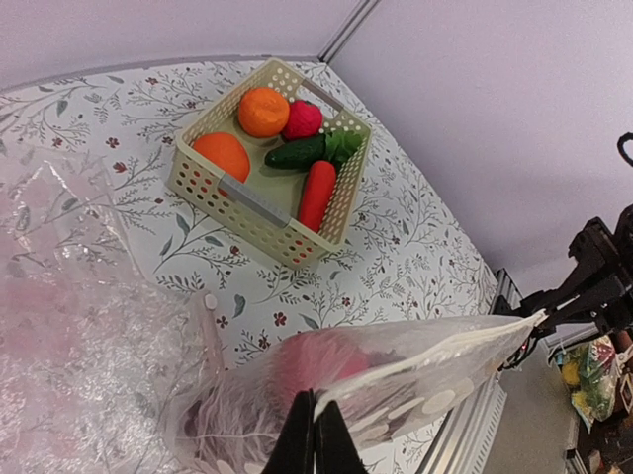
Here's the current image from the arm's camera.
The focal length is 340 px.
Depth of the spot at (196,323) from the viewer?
31.2 centimetres
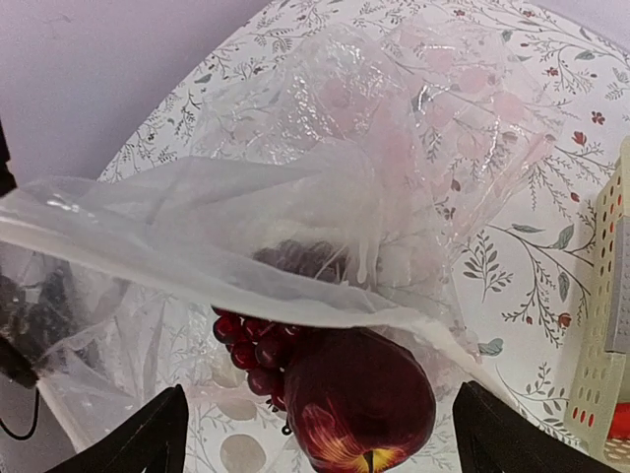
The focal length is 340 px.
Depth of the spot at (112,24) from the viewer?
36.3 centimetres
